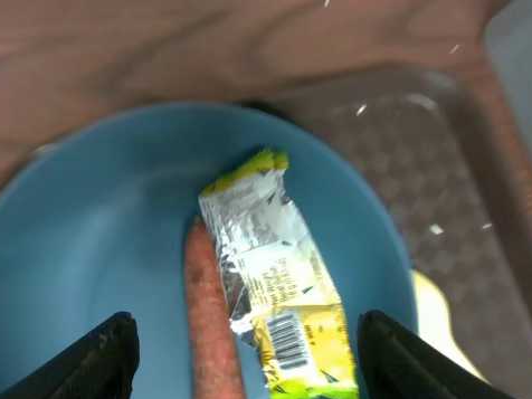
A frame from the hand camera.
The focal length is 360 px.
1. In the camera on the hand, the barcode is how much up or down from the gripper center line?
down by 6.7 centimeters
